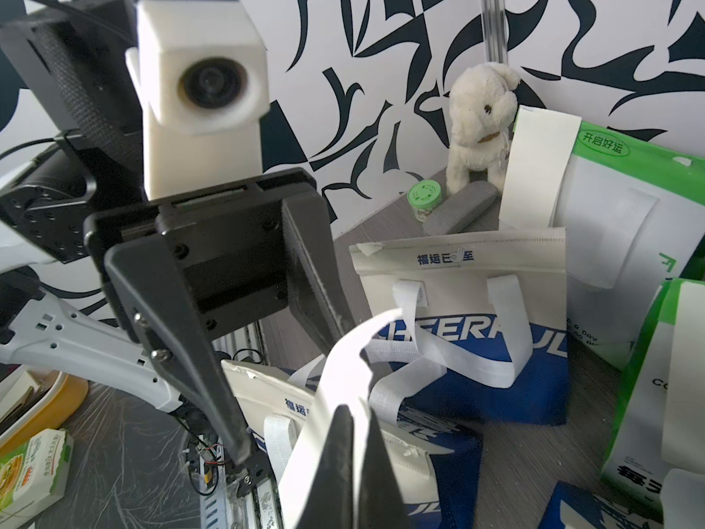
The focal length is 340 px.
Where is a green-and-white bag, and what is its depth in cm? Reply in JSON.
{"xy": [638, 199], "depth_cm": 30.0}
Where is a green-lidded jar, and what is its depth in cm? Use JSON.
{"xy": [425, 193], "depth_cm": 66.8}
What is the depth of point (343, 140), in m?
0.73
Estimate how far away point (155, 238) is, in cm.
13.4
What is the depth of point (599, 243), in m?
0.33
